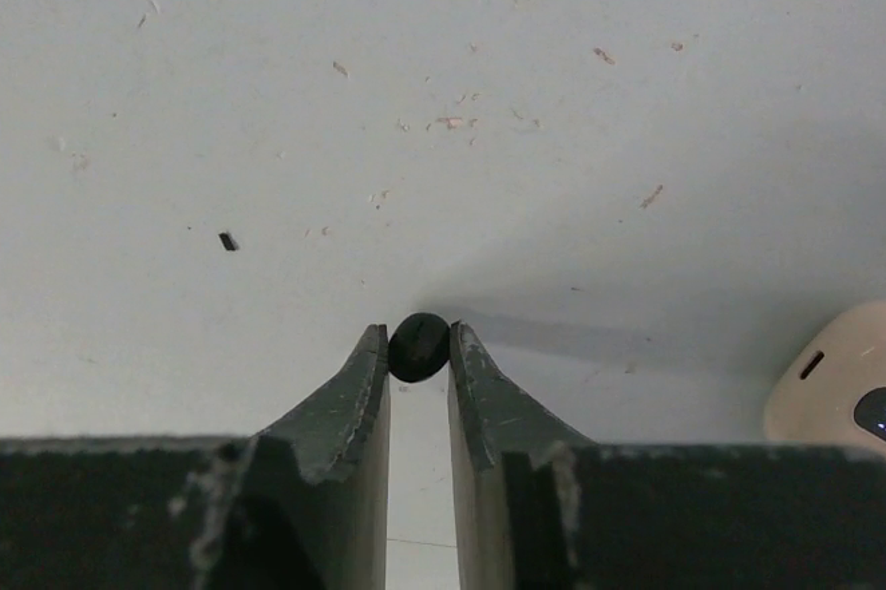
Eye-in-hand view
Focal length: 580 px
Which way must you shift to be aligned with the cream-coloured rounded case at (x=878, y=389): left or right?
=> right
